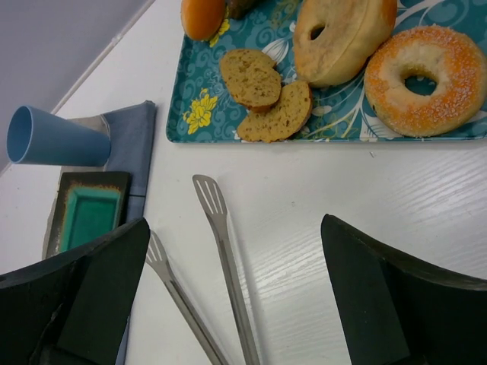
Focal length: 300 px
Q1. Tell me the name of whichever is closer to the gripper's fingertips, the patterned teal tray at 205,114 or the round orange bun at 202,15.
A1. the patterned teal tray

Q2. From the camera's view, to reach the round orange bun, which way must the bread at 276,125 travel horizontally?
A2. left

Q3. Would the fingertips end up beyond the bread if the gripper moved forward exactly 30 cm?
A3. yep

